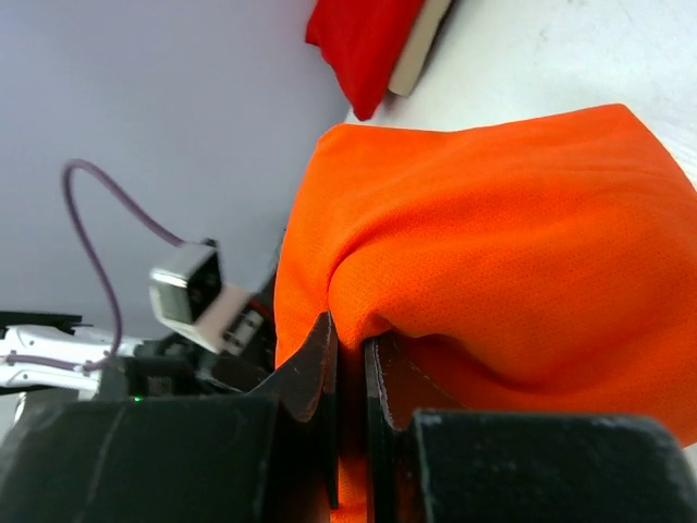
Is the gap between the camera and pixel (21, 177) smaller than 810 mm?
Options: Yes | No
Yes
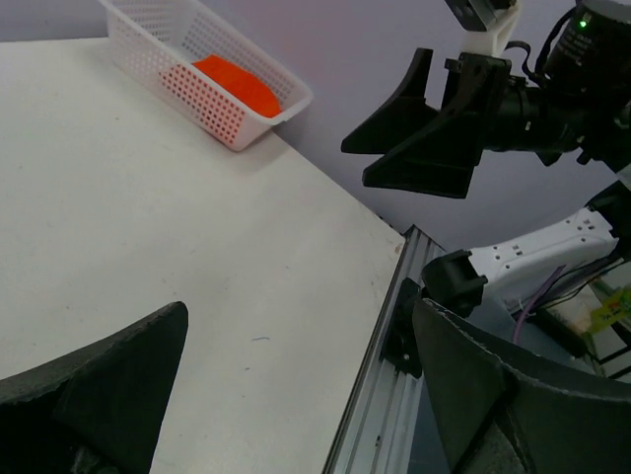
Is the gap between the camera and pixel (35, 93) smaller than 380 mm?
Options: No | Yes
No
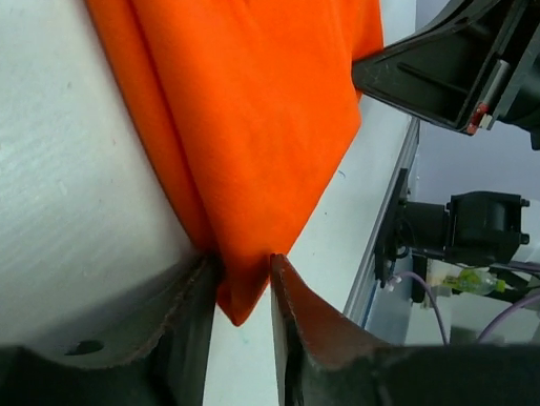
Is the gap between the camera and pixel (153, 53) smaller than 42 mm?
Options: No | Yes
No
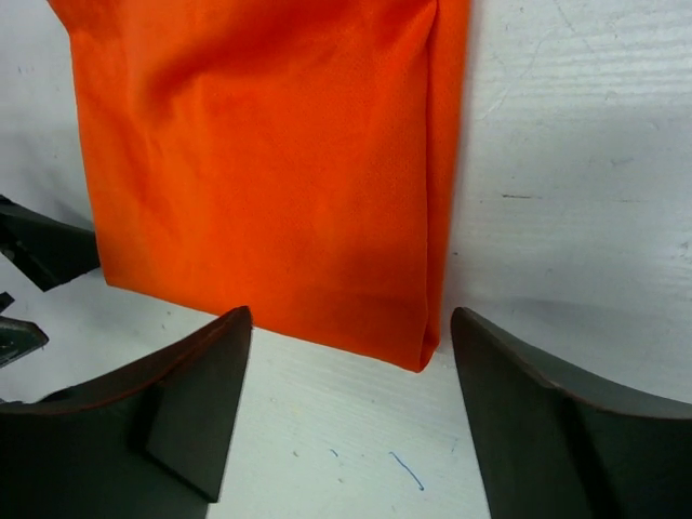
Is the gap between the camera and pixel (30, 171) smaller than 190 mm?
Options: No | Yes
No
